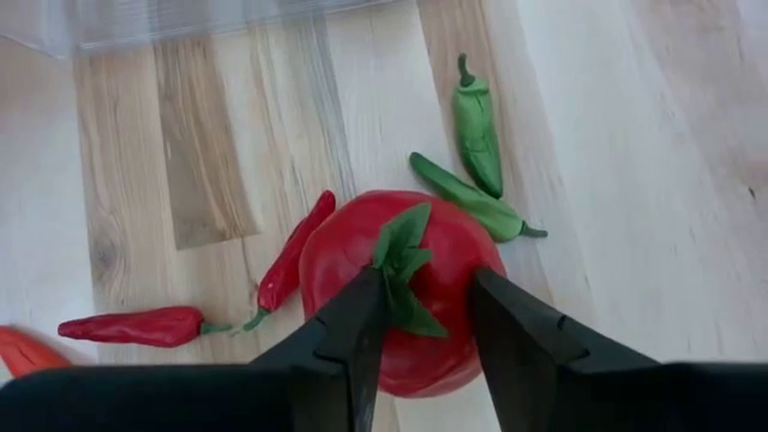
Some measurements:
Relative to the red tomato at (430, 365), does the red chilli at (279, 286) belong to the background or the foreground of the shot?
The background.

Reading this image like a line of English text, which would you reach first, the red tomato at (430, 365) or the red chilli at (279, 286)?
The red chilli.

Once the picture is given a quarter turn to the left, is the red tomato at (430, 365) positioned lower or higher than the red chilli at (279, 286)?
Higher.

